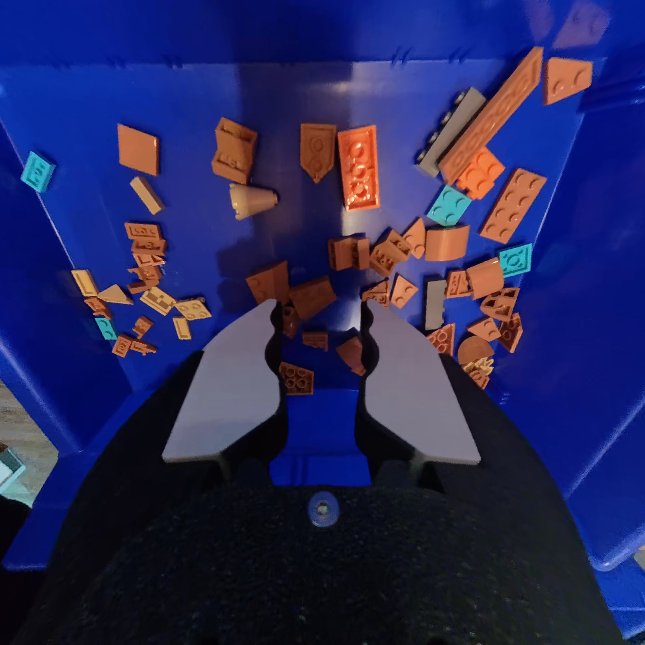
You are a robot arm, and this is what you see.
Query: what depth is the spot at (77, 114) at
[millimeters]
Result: 120 mm.
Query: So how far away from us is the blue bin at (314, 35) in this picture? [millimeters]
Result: 93 mm.
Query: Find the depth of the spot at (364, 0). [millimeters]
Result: 77 mm.
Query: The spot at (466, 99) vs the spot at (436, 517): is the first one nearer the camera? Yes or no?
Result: No.
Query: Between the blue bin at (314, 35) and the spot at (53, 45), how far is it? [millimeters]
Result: 94 mm.
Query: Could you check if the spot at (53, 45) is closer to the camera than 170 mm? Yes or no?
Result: Yes.
